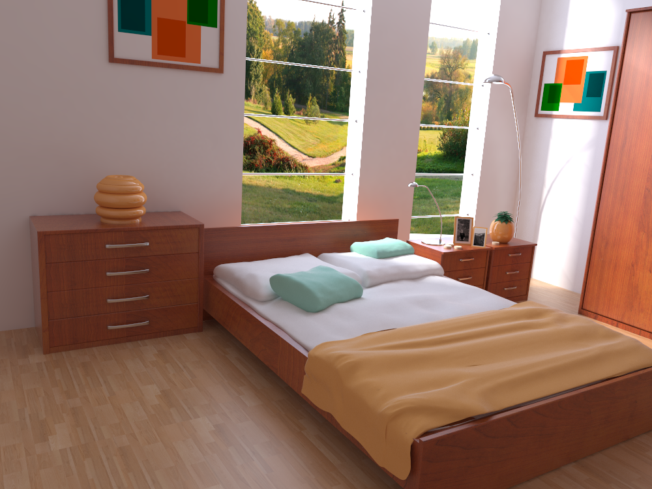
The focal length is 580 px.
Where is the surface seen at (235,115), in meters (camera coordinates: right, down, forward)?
(-0.55, -0.79, 3.53)

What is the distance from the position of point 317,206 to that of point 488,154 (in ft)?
7.09

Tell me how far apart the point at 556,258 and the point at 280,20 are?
3441mm

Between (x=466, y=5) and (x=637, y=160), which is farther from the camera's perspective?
(x=466, y=5)

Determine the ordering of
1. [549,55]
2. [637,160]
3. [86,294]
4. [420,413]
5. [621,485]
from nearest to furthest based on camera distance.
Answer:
[420,413]
[621,485]
[86,294]
[637,160]
[549,55]

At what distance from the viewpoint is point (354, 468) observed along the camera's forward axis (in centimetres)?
208

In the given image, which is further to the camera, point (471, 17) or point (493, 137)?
point (471, 17)

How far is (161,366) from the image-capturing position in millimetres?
2802

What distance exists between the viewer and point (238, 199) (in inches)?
144

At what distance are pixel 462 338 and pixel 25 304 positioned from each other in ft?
7.61

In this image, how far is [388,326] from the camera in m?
2.66

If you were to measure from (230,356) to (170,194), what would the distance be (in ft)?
3.54

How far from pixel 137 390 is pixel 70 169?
1302 millimetres

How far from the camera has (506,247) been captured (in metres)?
4.00

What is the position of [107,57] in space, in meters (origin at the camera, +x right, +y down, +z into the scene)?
(-1.16, -1.00, 3.09)

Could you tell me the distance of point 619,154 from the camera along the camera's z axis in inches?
145

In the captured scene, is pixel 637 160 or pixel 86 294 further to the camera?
pixel 637 160

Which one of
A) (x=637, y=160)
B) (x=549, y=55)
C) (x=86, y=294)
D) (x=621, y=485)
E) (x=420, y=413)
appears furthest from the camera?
(x=549, y=55)

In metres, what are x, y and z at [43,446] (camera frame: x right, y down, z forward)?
(-1.03, 0.73, 2.10)

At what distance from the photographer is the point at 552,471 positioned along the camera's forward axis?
213 cm

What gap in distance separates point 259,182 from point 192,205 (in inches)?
99.1

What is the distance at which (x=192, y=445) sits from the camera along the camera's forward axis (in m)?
2.16

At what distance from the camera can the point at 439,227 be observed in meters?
6.74
